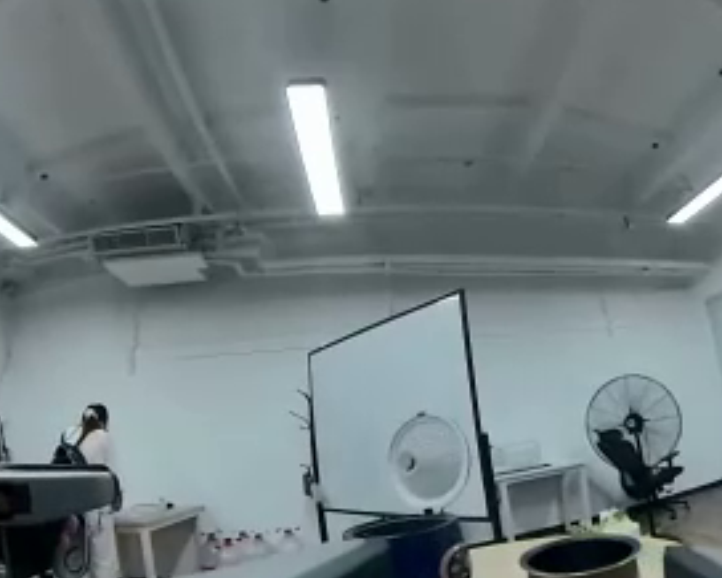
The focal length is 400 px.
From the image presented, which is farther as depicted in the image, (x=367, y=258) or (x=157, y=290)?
(x=157, y=290)

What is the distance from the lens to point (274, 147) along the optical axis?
3686 mm

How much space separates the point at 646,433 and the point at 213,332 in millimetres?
4147

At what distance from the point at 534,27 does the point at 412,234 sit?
2.23 m

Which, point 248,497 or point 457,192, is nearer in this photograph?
point 248,497

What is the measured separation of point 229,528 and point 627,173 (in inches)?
214.73

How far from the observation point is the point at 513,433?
346.8 cm

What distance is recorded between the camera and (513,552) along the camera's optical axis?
1.02 m

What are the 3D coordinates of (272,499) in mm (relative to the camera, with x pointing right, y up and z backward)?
(-916, -1860, -3542)

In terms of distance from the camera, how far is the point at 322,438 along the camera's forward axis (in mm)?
2171

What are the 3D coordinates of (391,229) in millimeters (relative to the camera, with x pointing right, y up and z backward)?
(294, 611, -4204)

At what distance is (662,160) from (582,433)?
3.01 metres

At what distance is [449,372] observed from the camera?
1495 mm

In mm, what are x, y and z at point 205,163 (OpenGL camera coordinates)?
(-1372, 1082, -3666)

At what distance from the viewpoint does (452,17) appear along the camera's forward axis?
2.51 meters

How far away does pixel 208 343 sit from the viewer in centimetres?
422.5

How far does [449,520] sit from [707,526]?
3.15m

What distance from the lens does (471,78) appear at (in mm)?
2974

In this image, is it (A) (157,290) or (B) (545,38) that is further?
(A) (157,290)

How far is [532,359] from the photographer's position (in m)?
3.74

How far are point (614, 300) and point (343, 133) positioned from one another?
3317 mm
